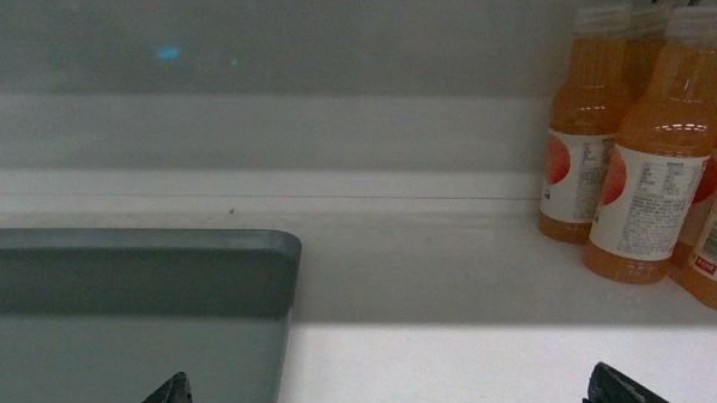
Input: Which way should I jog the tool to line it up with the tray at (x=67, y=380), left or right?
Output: Left.
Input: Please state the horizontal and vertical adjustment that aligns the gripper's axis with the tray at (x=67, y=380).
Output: 174mm to the left, 126mm down.
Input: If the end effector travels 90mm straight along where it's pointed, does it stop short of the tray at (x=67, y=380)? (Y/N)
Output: Y.
